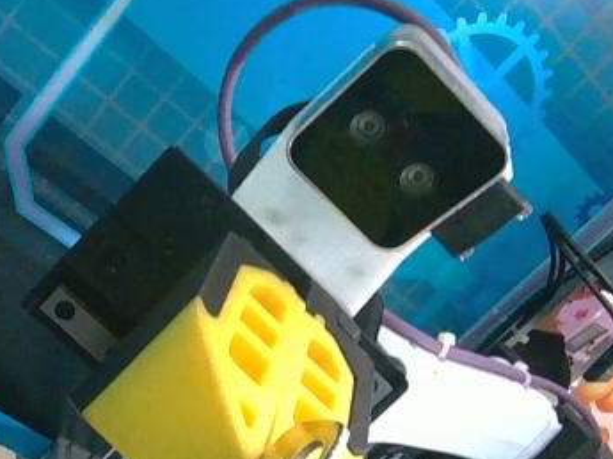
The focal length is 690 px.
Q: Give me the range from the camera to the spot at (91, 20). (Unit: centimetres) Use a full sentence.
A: Looking through the camera, the spot at (91, 20) is about 59.3 cm away.
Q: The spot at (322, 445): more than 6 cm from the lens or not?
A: yes
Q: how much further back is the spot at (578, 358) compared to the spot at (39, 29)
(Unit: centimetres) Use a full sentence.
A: Behind the spot at (39, 29), at a greater camera distance, sits the spot at (578, 358), by 17.7 cm.
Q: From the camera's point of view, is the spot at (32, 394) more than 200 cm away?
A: no
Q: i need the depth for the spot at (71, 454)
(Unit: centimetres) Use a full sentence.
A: The range from the camera to the spot at (71, 454) is 73.0 cm.
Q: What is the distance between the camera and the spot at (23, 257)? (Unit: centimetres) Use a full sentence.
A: The z-distance from the camera to the spot at (23, 257) is 65.6 cm.
